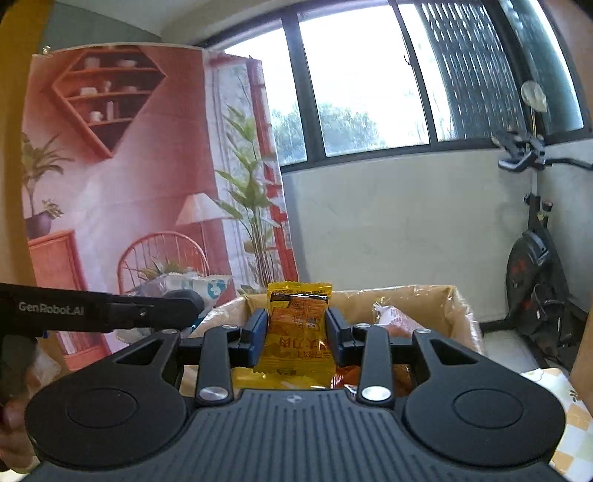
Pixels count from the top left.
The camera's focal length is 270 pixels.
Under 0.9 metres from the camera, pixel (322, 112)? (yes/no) No.
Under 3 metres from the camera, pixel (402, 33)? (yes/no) Yes.
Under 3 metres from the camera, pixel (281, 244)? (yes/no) Yes.
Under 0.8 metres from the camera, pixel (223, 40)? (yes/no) No.
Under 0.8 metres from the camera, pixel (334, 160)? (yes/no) No.
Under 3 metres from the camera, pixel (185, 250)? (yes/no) Yes.
